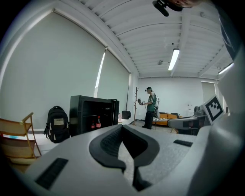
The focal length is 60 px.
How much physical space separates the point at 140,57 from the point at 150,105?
1.910 m

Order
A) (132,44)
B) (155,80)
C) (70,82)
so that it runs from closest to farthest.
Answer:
(70,82) < (132,44) < (155,80)

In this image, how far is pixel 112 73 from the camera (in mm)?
1668

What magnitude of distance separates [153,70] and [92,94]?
3.259m

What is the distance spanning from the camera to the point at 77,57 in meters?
0.777

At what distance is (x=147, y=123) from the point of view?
6.240 feet

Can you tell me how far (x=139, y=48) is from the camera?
157.2 centimetres

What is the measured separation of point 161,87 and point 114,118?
3.355 metres

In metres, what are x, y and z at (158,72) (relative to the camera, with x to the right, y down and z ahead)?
(2.086, -1.433, 2.876)

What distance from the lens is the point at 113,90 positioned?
178.6 centimetres

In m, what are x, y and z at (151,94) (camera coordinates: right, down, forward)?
(1.081, -0.105, 1.976)

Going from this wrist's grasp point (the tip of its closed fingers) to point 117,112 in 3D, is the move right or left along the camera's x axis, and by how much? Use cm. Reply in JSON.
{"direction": "left", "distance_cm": 5.7}

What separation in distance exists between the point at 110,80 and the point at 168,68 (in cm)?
232.5

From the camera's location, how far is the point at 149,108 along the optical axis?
73.63 inches

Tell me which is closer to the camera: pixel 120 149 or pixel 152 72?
pixel 120 149

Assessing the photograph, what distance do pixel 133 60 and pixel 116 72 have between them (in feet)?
3.700

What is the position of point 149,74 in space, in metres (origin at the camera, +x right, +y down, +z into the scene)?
(1.699, -1.363, 3.174)

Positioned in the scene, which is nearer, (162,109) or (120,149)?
(120,149)

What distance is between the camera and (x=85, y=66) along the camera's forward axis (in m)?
0.946

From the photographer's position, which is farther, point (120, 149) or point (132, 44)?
point (132, 44)

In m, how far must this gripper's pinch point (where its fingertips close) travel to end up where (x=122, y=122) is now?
1.797

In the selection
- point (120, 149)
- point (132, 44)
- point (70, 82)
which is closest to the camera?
point (70, 82)

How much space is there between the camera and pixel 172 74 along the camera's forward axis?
232.5 centimetres

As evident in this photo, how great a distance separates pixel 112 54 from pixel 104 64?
0.523 metres

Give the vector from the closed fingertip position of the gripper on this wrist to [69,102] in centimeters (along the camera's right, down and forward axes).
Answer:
(-87.3, 3.8, 64.0)

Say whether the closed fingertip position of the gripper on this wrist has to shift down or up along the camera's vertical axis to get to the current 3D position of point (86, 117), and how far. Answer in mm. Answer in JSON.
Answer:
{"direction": "down", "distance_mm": 197}

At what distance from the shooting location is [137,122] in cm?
286.5
